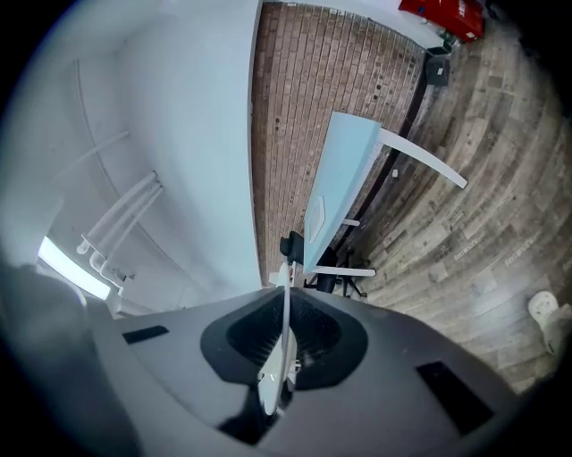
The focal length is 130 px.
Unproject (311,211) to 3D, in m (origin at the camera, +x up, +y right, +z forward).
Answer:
(0.143, 0.237, 1.325)

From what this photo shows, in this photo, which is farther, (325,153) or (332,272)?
(332,272)

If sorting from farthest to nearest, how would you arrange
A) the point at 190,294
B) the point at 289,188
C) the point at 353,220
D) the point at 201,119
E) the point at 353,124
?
the point at 190,294, the point at 353,220, the point at 289,188, the point at 201,119, the point at 353,124

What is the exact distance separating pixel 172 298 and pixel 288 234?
3090 mm

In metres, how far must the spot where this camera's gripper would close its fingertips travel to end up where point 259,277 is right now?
3.67

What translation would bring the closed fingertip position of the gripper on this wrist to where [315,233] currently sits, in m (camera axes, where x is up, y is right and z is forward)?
(0.002, 0.211, 0.851)

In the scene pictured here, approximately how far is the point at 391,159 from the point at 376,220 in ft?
2.28

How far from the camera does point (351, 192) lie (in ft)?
1.86

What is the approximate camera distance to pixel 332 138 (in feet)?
2.88

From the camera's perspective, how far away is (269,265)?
3184 millimetres

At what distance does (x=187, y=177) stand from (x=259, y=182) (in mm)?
913

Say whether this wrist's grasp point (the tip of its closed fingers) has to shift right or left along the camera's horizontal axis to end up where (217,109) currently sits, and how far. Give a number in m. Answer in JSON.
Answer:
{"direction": "left", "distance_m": 0.585}

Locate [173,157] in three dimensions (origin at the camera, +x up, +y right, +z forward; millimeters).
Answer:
(794, -1308, 1185)

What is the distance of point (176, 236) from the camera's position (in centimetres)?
241.6

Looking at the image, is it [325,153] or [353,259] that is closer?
[325,153]

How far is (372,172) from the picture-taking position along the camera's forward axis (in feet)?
4.15

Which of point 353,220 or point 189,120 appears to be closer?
point 189,120

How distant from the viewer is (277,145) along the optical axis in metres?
1.19

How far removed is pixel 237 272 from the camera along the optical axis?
3400 millimetres

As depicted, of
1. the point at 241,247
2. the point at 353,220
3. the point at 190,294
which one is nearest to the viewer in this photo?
the point at 353,220

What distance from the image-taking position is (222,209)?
67.89 inches

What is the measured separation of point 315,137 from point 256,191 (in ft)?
2.99

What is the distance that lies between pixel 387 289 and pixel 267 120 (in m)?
1.91

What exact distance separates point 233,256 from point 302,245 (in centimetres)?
164.6

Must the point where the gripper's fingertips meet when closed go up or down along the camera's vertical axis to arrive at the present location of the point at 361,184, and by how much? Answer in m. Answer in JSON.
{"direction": "up", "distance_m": 0.240}

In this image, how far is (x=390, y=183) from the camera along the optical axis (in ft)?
3.95

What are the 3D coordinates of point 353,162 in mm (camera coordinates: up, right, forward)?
(276, 282, 514)
